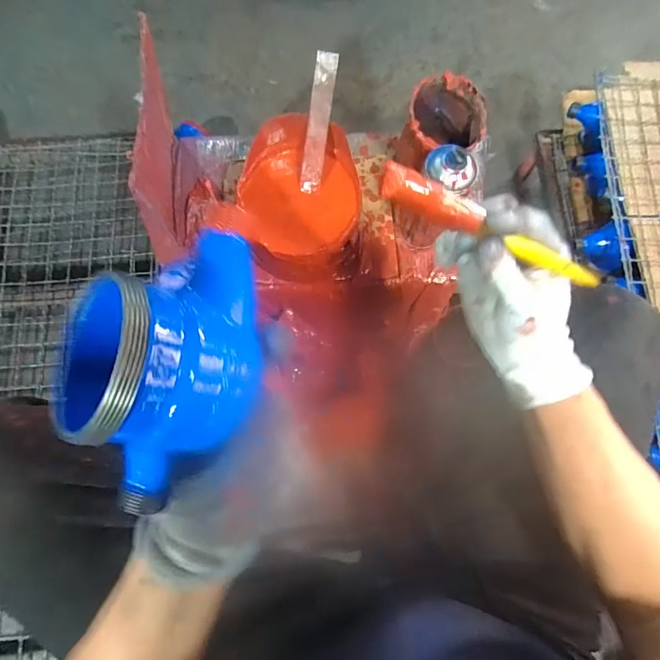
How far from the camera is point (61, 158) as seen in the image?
75.8 cm

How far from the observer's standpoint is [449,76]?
556mm

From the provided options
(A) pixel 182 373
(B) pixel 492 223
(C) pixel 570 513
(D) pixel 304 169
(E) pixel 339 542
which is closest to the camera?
(A) pixel 182 373

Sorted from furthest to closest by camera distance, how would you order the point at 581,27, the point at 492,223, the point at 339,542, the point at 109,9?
the point at 581,27 → the point at 109,9 → the point at 339,542 → the point at 492,223

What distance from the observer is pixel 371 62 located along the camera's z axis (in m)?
0.991

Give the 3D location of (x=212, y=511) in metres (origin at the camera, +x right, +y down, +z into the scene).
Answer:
(-0.072, 0.112, 0.262)

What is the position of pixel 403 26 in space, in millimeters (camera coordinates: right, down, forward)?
(173, -717, 1003)

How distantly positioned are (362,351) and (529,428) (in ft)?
1.274

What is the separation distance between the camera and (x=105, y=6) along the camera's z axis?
88.3 cm

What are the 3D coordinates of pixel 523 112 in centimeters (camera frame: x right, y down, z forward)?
(43.8, -49.4, 96.4)

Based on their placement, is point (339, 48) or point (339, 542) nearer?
point (339, 542)

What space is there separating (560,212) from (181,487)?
31.83 inches

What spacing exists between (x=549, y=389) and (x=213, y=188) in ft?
1.703

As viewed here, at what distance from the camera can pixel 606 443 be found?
0.315m

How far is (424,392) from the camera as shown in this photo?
698 millimetres

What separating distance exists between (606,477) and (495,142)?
33.46 inches

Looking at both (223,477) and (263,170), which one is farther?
(263,170)

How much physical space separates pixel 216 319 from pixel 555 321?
25.0cm

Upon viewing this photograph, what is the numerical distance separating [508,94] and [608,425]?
90.6 centimetres

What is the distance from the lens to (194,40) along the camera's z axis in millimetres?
970

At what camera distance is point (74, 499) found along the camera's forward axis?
0.318 m

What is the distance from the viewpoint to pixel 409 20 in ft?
3.291

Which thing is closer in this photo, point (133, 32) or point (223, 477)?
point (223, 477)
